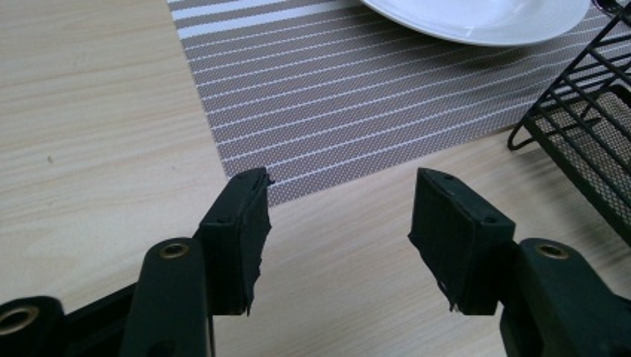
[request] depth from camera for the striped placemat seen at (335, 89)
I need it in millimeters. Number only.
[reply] 225
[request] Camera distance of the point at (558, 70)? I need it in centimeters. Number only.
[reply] 25.1
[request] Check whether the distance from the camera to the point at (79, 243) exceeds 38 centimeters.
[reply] no
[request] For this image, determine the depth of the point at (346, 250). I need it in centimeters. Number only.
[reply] 17.1
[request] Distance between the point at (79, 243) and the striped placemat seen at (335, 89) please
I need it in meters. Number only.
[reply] 0.175
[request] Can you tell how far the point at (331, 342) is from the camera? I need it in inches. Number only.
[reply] 5.9
